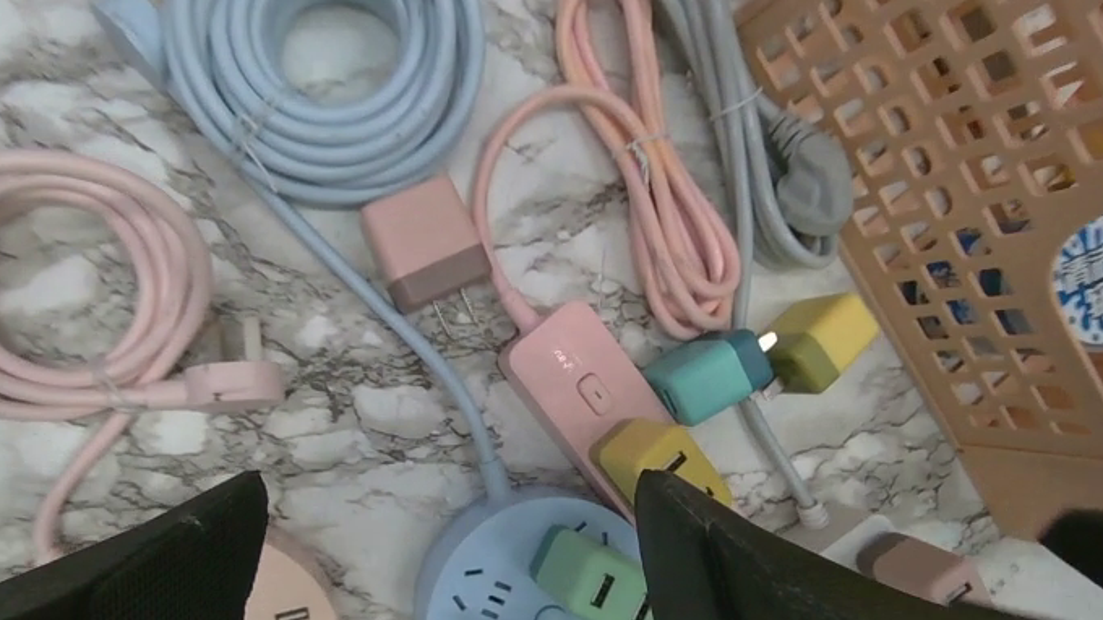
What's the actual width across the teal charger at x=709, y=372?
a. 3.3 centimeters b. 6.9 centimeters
a.

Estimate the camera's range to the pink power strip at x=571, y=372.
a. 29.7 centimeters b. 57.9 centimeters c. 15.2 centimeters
a.

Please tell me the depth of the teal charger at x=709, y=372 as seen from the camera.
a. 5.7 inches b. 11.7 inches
b.

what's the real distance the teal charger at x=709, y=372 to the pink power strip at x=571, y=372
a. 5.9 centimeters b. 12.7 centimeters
a.

